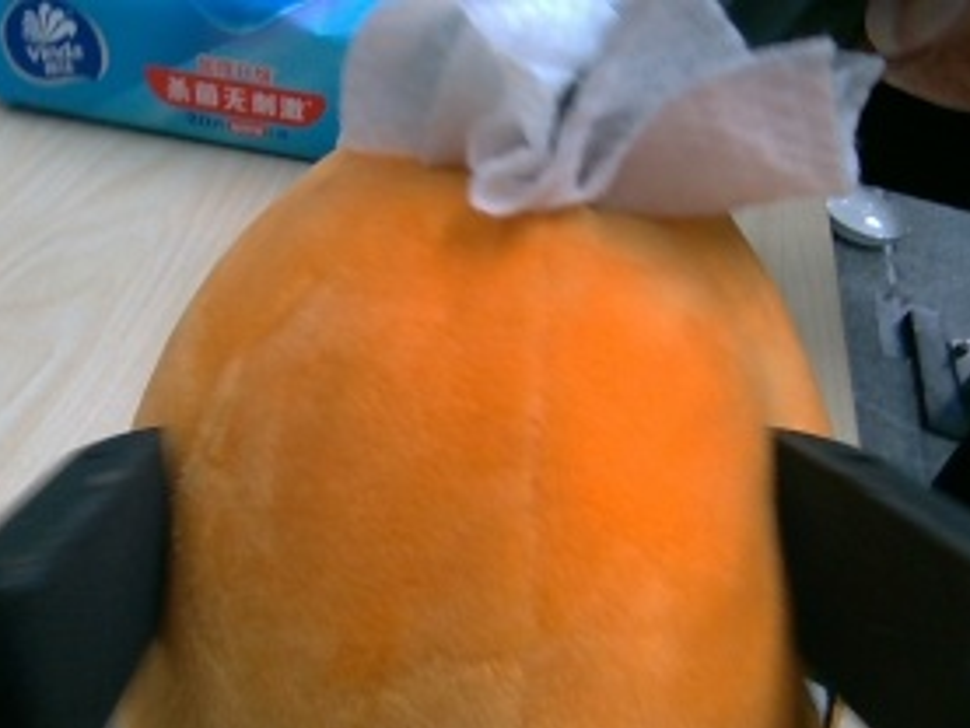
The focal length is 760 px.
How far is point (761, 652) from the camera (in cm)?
7.7
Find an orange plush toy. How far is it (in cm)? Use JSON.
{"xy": [470, 393], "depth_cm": 7.6}
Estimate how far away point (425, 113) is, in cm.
8.8
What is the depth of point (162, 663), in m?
0.084
